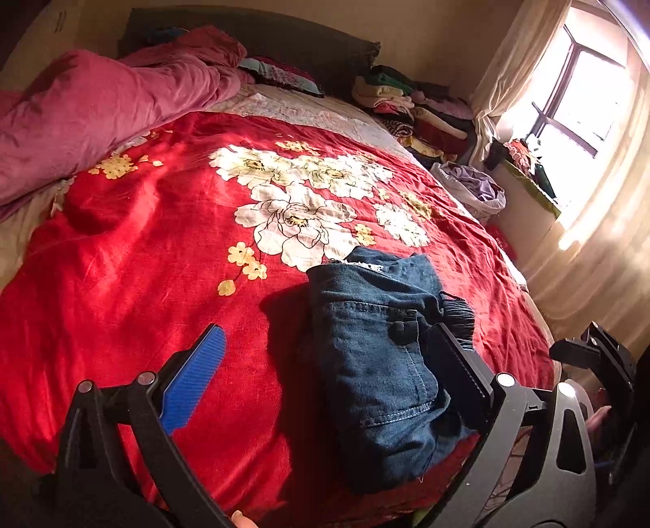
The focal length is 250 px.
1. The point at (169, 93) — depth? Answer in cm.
40 cm
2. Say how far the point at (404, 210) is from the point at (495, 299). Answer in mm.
236 mm
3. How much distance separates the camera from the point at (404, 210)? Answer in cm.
45 cm
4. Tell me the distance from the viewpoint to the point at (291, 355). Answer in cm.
19 cm
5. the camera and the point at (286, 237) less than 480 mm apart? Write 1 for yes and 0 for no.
1
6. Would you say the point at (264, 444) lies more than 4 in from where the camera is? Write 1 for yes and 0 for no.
1
